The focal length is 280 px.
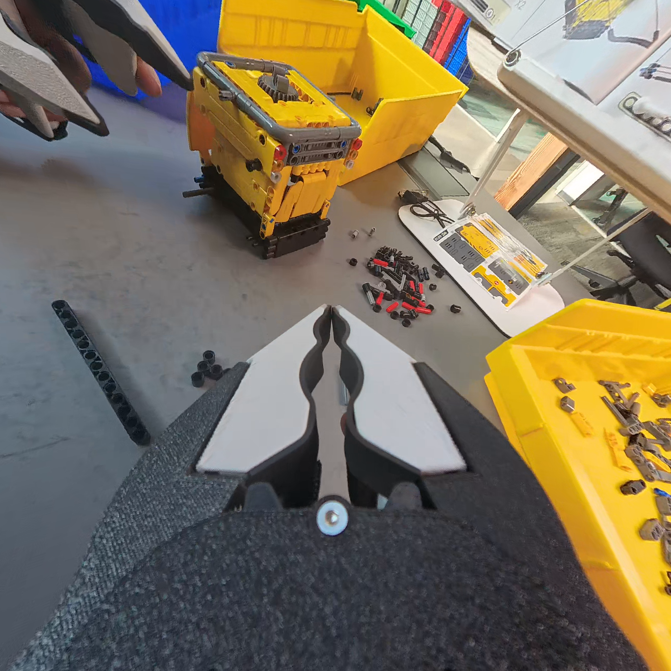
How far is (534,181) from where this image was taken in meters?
2.068

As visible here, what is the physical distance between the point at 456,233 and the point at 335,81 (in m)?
0.373

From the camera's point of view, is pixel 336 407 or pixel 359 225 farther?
pixel 359 225

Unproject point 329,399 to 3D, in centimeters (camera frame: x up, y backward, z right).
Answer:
(-4.6, -20.3, -0.4)

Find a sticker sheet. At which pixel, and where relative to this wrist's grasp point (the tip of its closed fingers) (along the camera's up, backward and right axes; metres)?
(490,261), offset (0.079, -0.203, 0.196)

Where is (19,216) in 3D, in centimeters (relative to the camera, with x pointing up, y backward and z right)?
(8.3, -19.8, -22.2)

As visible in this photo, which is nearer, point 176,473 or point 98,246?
point 176,473

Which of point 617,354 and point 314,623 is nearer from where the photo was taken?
point 314,623

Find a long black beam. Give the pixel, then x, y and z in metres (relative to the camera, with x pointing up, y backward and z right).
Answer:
(98, 370), at (-0.020, -0.158, -0.133)

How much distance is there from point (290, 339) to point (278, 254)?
17.0 centimetres

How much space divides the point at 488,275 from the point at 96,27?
382mm

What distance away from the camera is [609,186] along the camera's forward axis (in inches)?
124.04

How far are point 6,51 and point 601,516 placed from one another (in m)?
0.364

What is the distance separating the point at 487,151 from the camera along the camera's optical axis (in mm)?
3020

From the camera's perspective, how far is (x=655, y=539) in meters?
0.218

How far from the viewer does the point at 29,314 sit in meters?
0.168

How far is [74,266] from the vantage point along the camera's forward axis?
19.2 cm

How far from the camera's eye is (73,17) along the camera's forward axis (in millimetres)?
152

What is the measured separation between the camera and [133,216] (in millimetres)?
230
